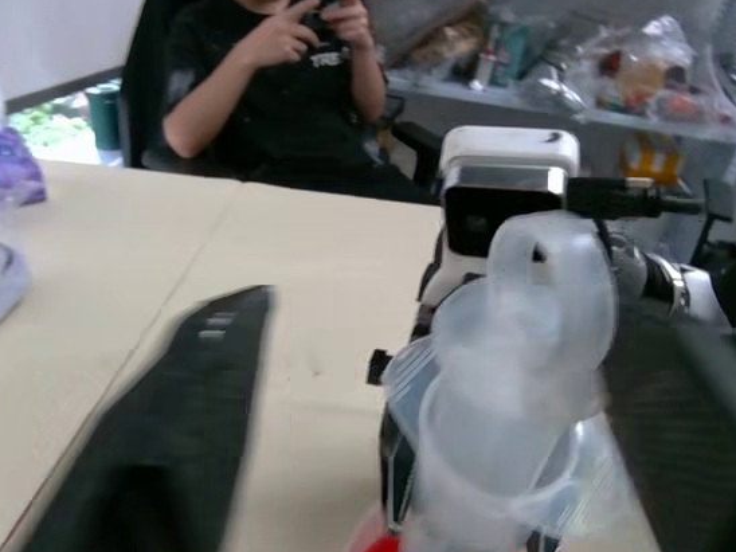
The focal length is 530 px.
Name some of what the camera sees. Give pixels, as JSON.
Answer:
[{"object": "seated person", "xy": [284, 62]}]

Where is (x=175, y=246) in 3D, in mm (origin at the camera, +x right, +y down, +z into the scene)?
(-200, -30, 551)

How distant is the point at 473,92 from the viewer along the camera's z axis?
4.637 feet

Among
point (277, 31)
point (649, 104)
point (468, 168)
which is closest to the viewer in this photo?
point (468, 168)

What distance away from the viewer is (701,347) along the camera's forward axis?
0.072 metres

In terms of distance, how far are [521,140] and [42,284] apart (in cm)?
45.2

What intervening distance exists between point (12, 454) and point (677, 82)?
5.136 feet

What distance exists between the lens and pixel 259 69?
98.2 centimetres

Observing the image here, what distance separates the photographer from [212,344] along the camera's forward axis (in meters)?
0.079

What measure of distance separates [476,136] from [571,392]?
0.126m

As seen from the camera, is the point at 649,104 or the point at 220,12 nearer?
the point at 220,12

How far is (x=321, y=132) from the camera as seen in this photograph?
104.6 cm

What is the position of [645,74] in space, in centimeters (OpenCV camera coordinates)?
(71.4, -51.9, 132.7)

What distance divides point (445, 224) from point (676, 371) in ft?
0.445

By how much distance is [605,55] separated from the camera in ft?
4.434

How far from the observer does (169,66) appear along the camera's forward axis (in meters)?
0.978

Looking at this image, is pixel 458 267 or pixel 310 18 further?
pixel 310 18

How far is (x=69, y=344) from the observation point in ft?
1.364
